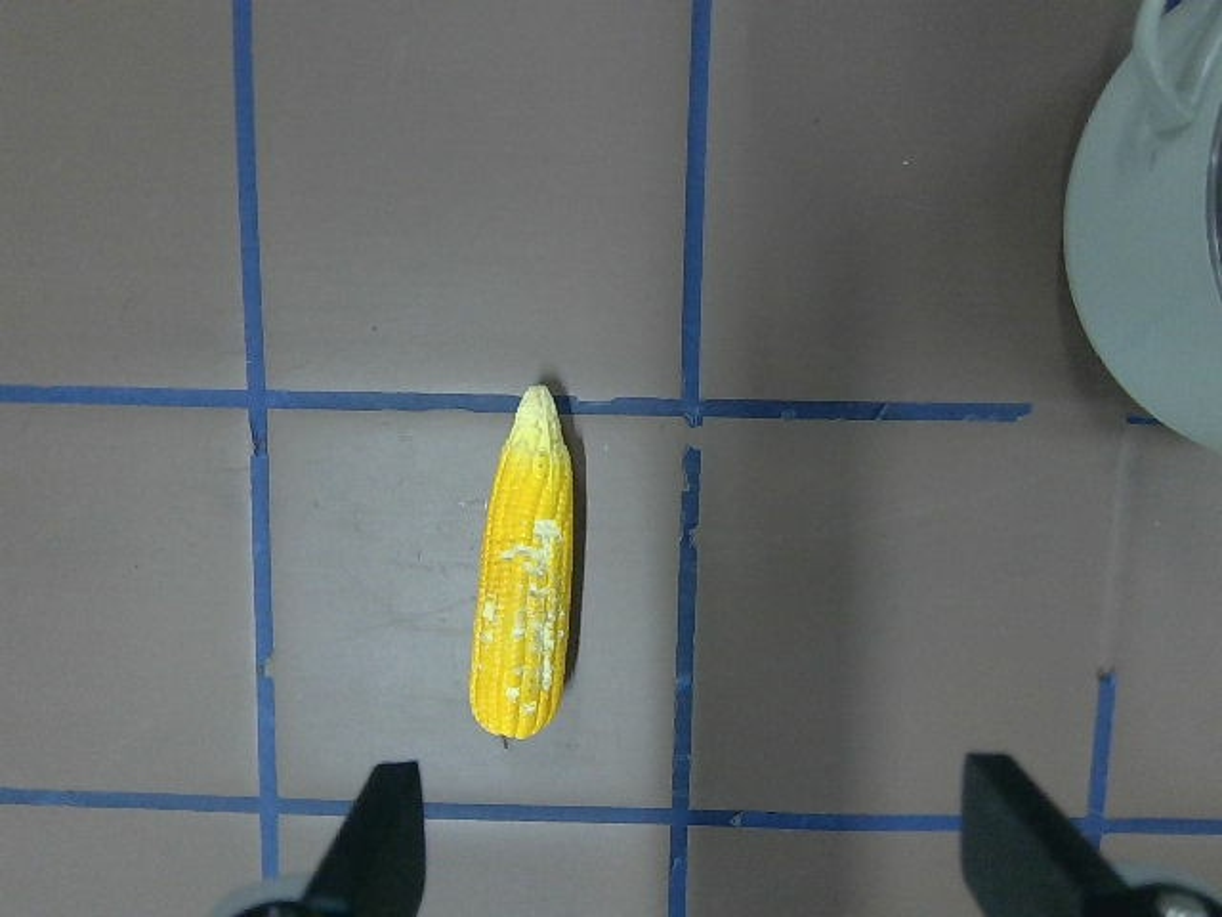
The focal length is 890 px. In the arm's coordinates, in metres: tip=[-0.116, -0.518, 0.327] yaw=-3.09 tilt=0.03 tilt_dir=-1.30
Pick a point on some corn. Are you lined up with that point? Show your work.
Corn: pixel (520, 644)
Where the gripper would land: (647, 515)
Gap right in the image ≈ -0.067 m
Gap up in the image ≈ -0.059 m
Image right, in the arm's axes = (cos(yaw), sin(yaw)) = (cos(-3.09), sin(-3.09)) = (-0.999, -0.052)
Image up, in the arm's axes = (-sin(yaw), cos(yaw)) = (0.052, -0.999)
Move = gap right × image right + gap up × image up = -0.067 × (-0.999, -0.052) + (-0.059) × (0.052, -0.999) = (0.064, 0.062) m
Goal = tip + move = (-0.116, -0.518) + (0.064, 0.062) = (-0.052, -0.456) m
Distance to move = √(0.064² + 0.062²) = 0.089 m
Lined up (within 0.02 m)? 0.089 ≥ 0.02, so no
